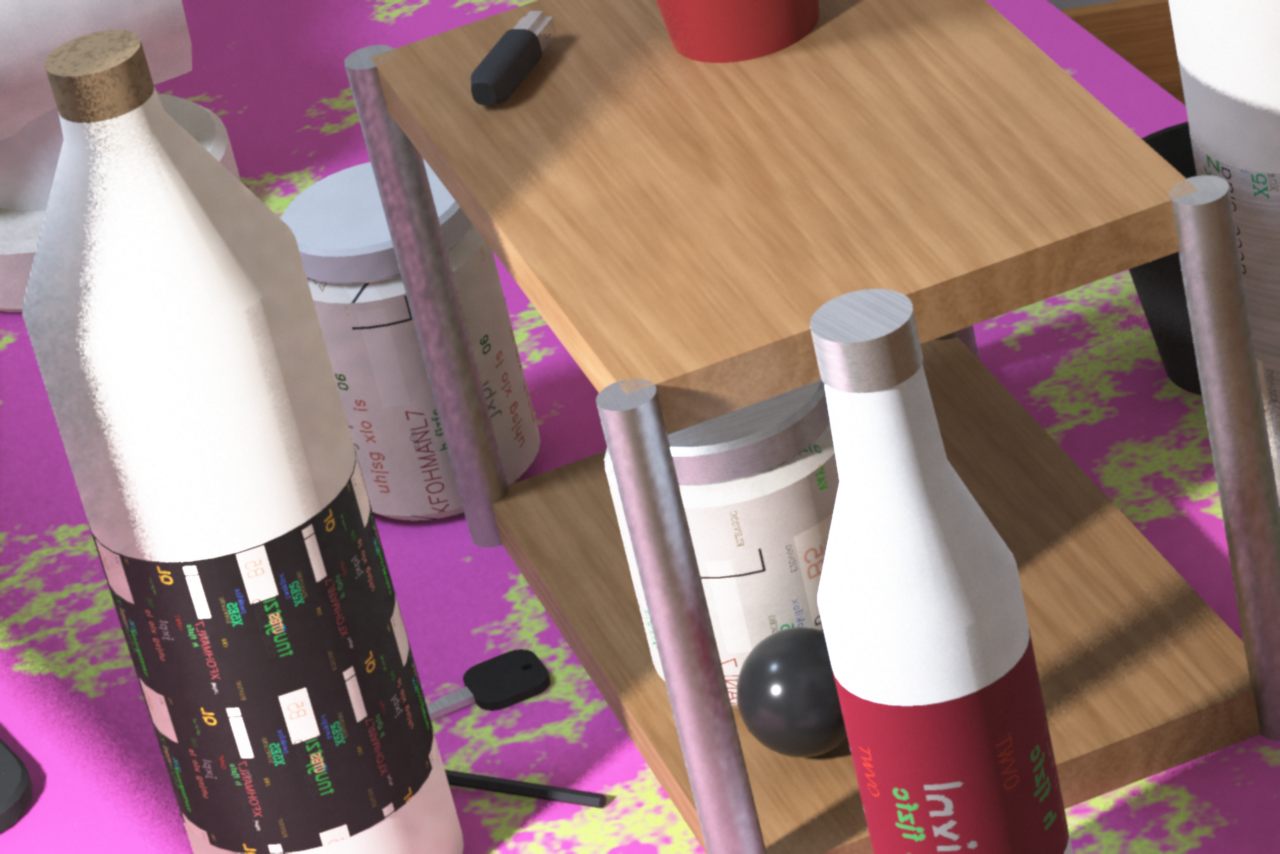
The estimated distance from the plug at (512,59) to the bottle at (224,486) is 0.2 m.
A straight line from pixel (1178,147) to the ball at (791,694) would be 0.3 m long.
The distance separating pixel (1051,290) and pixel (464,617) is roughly 0.3 m.
